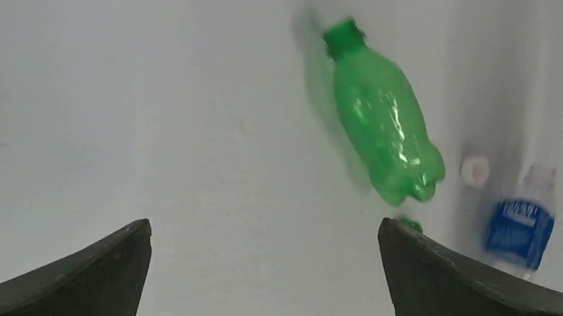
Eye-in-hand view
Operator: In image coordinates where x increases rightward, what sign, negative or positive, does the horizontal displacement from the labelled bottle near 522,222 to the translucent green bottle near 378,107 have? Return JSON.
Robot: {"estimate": "negative"}
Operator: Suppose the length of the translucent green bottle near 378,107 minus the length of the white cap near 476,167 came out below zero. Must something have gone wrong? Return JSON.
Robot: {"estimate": "yes"}
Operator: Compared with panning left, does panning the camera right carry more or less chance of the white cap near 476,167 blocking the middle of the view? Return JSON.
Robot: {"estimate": "more"}
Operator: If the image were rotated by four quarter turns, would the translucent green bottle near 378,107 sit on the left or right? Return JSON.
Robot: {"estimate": "right"}
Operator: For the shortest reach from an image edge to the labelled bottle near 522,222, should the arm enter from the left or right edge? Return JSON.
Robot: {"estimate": "right"}
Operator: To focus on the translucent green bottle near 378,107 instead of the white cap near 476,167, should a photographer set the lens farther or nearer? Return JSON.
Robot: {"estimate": "nearer"}
